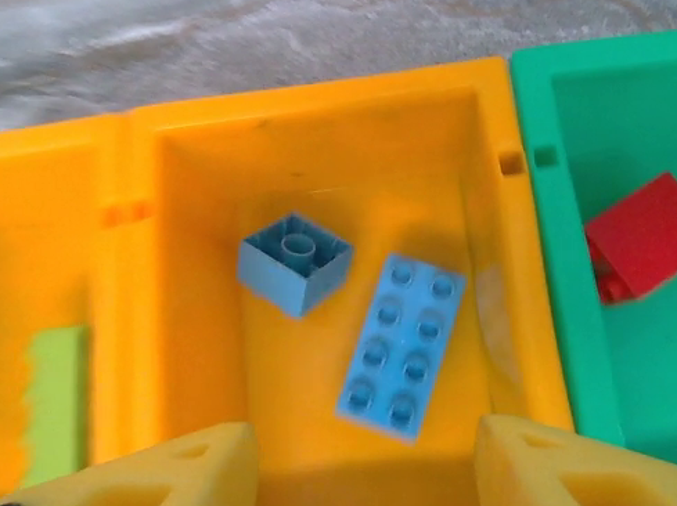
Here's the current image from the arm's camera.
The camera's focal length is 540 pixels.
Question: Operator here: in the gripper camera, should I jog up or down to aim at the orange bin @ (331, 101)? Reply in plain English.
Answer: Up, in the image.

